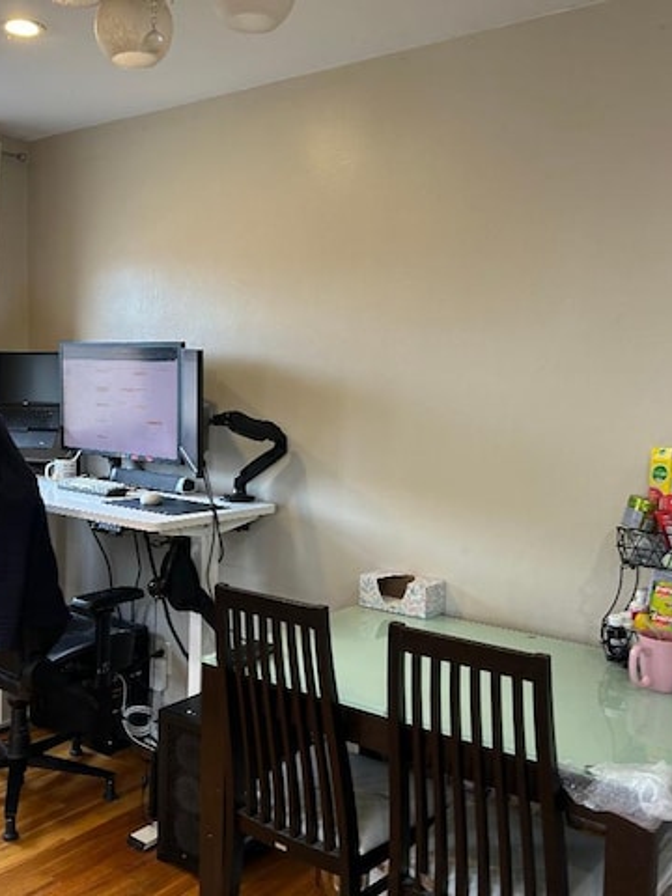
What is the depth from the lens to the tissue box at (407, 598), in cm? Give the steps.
Edges: (358, 587), (446, 602)
Actual span parallel to the image plane ≈ 26.0 cm
Apparent span = √((446 - 358)² + (602 - 587)²) = 89 px
Focal length ≈ 900 px
Depth = focal length × actual span / apparent span = 900 × 26.0 / 89 = 262.9 cm
